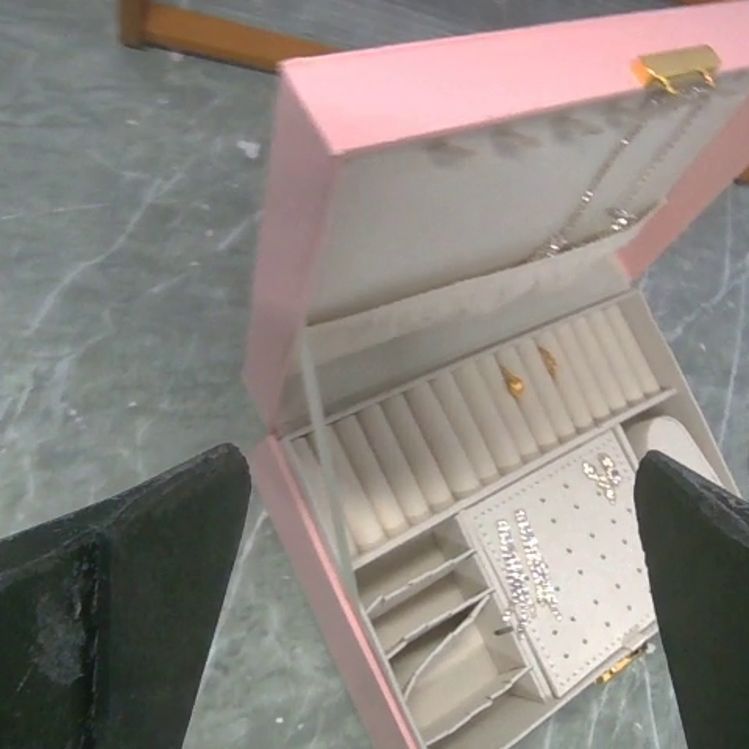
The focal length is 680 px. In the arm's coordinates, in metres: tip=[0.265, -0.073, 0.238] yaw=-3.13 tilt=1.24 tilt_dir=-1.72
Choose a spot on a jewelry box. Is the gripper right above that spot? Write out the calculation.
Jewelry box: at (498, 163)
Going straight down, the gripper lands at: (260, 533)
Offset right in the image ≈ 0.033 m
Offset up in the image ≈ 0.110 m
Image right, in the arm's axes = (cos(yaw), sin(yaw)) = (cos(-3.13), sin(-3.13)) = (-1.000, -0.012)
Image up, in the arm's axes = (-sin(yaw), cos(yaw)) = (0.012, -1.000)
Move = offset right × image right + offset up × image up = 0.033 × (-1.000, -0.012) + 0.110 × (0.012, -1.000) = (-0.032, -0.110) m
Goal = tip + move = (0.265, -0.073) + (-0.032, -0.110) = (0.233, -0.183) m
Distance to move = √((-0.032)² + (-0.110)²) = 0.115 m
Lined up (within 0.02 m)? 0.115 ≥ 0.02, so no
